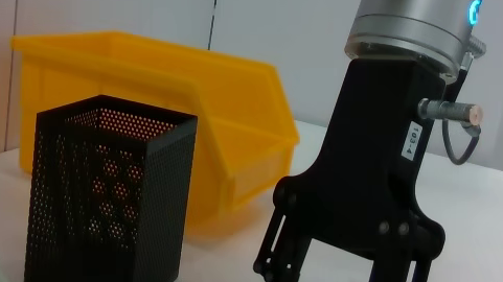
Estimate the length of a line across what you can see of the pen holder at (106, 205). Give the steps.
Physical span ≈ 9.5 cm
Edge pixels: (30, 201), (184, 220)
Span in the image = sqrt((184 - 30)^2 + (220 - 201)^2) = 155 px
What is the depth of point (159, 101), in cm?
46.7
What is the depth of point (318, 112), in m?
0.893
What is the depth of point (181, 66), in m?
0.601
